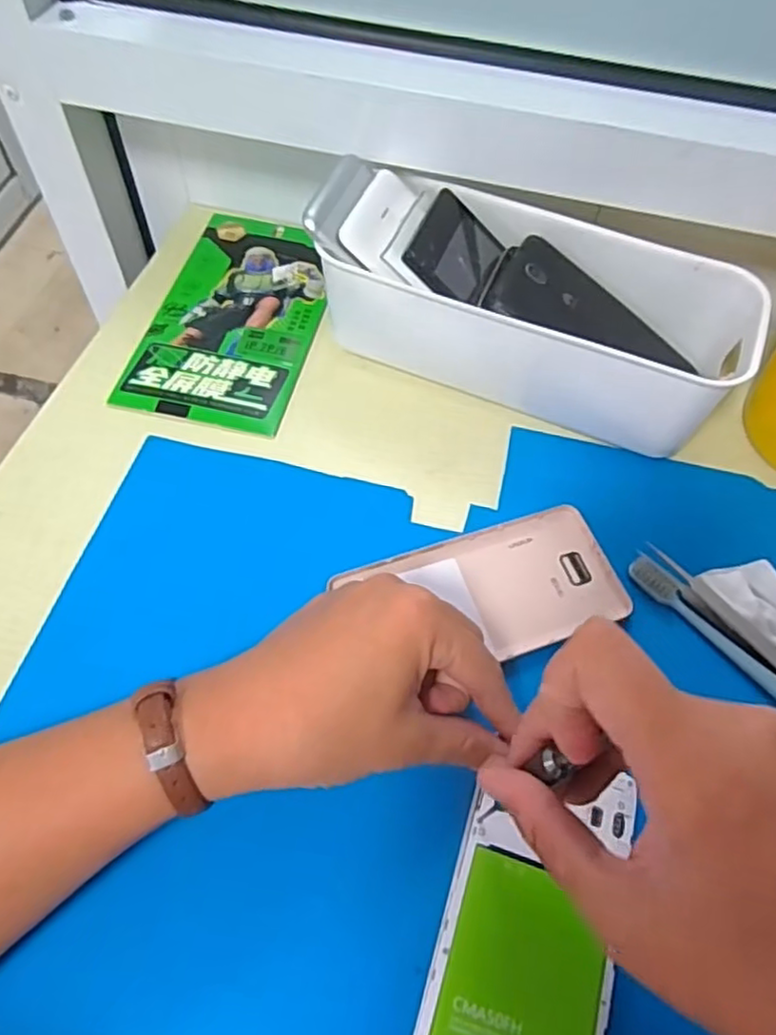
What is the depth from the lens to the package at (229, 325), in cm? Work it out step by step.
Opposite edges: (270, 222), (191, 420)
Real span parallel to the image plane ≈ 14.5 cm
Apparent span = √((270 - 191)² + (420 - 222)²) = 213 px
Focal length ≈ 660 px
Depth = focal length × real span / apparent span = 660 × 14.5 / 213 = 44.9 cm
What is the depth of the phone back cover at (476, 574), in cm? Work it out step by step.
Opposite edges: (328, 589), (578, 511)
Real span parallel to the image plane ≈ 13.8 cm
Apparent span = √((578 - 328)² + (589 - 511)²) = 262 px
Depth = focal length × real span / apparent span = 660 × 13.8 / 262 = 34.8 cm
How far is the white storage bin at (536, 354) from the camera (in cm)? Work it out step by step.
Opposite edges: (304, 225), (763, 360)
Real span parallel to the image plane ≈ 29.5 cm
Apparent span = √((763 - 304)² + (360 - 225)²) = 478 px
Depth = focal length × real span / apparent span = 660 × 29.5 / 478 = 40.7 cm
